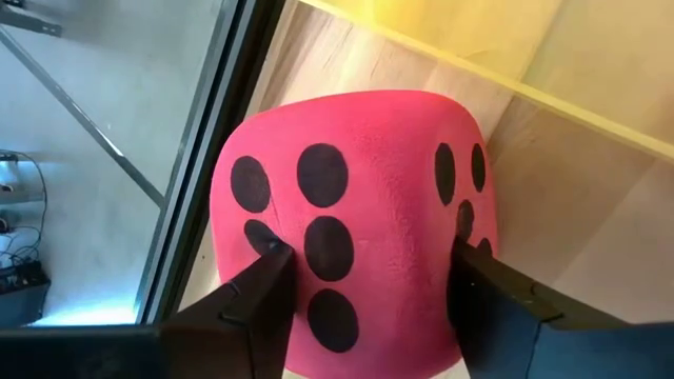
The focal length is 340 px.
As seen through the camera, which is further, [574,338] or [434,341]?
[434,341]

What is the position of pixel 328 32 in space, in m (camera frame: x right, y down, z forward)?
(-0.006, -0.074, 0.157)

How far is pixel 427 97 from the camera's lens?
9.1 centimetres

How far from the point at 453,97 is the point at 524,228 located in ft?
0.185

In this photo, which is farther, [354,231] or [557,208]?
[557,208]

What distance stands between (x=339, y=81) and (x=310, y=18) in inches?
1.37

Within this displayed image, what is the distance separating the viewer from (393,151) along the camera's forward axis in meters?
0.078

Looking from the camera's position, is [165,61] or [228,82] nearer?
[228,82]

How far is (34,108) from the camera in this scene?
2103mm

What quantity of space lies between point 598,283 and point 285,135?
115mm

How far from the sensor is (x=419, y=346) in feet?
0.266

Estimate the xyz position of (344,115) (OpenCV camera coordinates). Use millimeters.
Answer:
(1, -19, 83)

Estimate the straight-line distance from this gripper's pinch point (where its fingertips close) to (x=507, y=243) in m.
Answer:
0.056

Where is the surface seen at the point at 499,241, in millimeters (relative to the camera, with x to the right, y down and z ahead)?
(61, 19, 129)

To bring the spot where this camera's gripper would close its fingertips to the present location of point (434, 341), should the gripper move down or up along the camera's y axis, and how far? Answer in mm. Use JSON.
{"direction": "down", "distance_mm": 17}

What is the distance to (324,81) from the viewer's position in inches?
6.34

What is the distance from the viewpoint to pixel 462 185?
94 millimetres

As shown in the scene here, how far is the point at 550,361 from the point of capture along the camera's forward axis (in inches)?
2.30

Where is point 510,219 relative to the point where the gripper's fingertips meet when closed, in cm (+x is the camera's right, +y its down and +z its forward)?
(5.4, -0.9, 1.7)

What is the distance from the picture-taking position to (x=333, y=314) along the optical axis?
8.6 cm

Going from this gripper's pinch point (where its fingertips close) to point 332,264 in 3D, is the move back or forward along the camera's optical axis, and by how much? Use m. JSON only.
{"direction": "back", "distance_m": 0.025}

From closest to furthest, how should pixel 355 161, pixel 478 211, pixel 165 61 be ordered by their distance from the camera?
1. pixel 355 161
2. pixel 478 211
3. pixel 165 61

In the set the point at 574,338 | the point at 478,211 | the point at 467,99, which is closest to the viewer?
the point at 574,338

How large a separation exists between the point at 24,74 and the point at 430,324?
2.938m

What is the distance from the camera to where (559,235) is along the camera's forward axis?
119 mm

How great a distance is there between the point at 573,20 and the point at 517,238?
76mm
